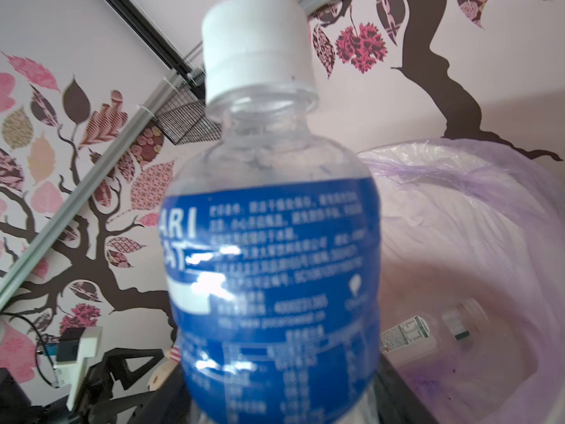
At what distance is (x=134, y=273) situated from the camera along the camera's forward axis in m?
0.719

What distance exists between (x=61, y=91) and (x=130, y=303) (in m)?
0.504

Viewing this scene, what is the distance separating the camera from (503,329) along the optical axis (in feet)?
1.123

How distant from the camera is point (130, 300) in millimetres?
722

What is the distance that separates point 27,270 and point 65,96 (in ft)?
1.194

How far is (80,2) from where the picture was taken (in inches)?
22.81

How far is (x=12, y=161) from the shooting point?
54.8 centimetres

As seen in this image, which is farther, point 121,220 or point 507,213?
point 121,220

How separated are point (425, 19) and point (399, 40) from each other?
0.043 metres

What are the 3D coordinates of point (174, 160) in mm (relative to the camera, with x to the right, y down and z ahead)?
(-300, -134, 738)

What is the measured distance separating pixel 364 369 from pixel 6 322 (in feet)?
2.741

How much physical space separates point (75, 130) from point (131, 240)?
0.273 metres

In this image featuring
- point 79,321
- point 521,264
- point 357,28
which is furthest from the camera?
point 79,321

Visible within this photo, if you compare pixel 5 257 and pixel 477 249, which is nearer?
pixel 477 249

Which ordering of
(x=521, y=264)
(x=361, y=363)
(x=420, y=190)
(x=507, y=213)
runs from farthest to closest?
1. (x=420, y=190)
2. (x=521, y=264)
3. (x=507, y=213)
4. (x=361, y=363)

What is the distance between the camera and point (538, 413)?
0.407ft

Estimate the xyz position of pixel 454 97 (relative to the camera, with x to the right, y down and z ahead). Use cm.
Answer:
(27.2, -16.9, 41.2)

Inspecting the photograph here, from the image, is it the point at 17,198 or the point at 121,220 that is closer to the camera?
the point at 17,198

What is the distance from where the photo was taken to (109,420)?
340 millimetres

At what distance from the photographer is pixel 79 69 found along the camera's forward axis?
594 millimetres

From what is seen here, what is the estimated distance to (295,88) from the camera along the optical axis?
0.219ft

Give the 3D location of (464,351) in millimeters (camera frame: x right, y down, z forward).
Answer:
(255, 182, 366)

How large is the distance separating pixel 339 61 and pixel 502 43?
0.229m
